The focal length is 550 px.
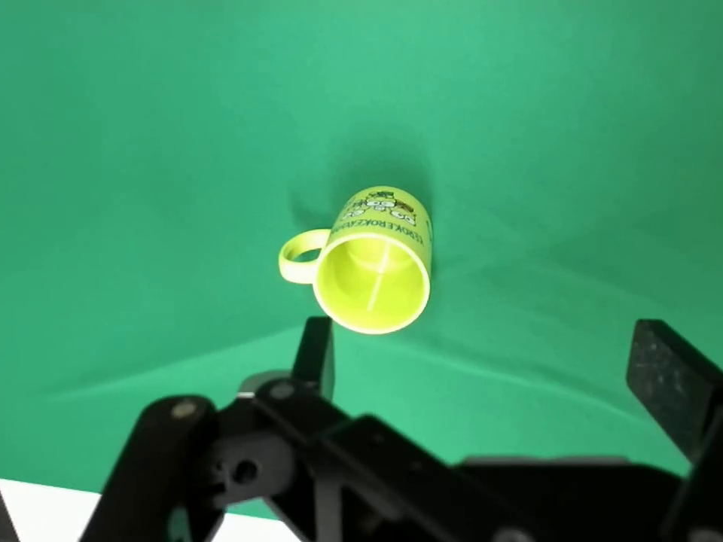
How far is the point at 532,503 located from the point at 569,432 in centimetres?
53.8

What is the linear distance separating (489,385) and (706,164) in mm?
277

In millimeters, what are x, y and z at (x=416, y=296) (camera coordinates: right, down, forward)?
(42, 19, 418)

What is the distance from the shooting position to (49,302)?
0.58 metres

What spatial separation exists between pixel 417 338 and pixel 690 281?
24.7 centimetres

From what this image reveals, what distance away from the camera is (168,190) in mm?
494

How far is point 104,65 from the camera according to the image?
0.45m

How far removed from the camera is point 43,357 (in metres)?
0.62

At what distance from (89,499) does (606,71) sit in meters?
0.80

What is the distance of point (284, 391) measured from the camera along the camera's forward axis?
11.4cm

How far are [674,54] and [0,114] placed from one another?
536 mm

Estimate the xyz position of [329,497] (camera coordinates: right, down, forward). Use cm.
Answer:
(-0.5, 3.9, 9.5)

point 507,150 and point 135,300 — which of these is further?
point 135,300

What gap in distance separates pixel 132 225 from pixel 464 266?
0.31 metres

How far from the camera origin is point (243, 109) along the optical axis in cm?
44.9

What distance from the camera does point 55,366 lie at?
0.62 metres

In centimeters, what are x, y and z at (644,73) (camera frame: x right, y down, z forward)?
(20.4, -14.3, 39.3)

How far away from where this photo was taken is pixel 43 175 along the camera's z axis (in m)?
0.50

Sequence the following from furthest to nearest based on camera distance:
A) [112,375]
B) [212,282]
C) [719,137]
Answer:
[112,375]
[212,282]
[719,137]

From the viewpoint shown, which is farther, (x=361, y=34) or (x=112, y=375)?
(x=112, y=375)

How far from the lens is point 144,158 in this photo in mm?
483

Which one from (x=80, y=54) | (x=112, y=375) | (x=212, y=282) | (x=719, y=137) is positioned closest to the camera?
(x=719, y=137)

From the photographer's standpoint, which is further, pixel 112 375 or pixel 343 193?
pixel 112 375
